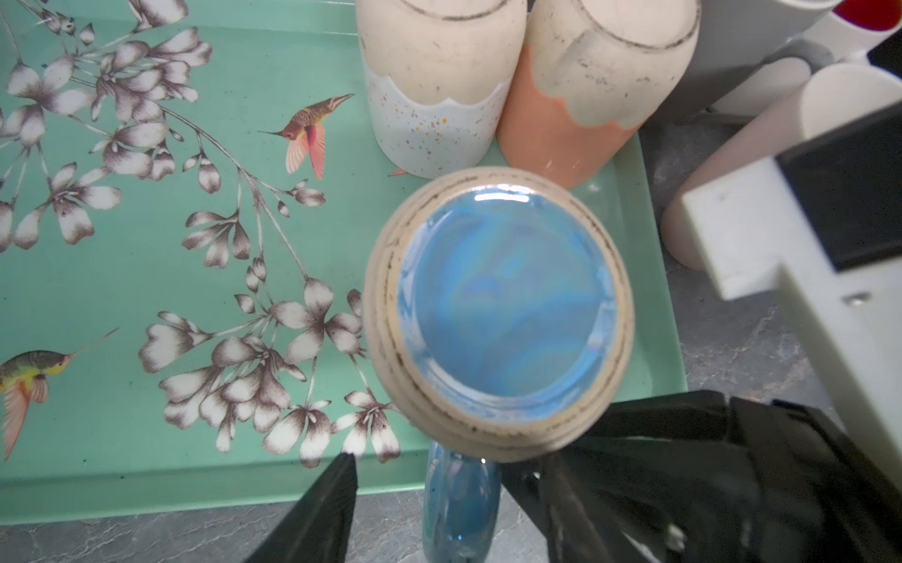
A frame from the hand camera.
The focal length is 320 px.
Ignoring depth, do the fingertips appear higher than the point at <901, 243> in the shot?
No.
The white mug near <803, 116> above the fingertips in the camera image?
Yes.
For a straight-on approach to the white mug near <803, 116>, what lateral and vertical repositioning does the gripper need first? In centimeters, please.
You'd go 15.9 centimeters right and 8.8 centimeters up.
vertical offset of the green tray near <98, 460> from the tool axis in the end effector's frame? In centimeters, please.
It's 6.7 centimeters down in the gripper's frame.
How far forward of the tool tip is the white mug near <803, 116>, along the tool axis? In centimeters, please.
Something like 9.5 centimeters.
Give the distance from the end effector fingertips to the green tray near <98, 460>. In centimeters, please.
20.5 centimeters in a straight line.
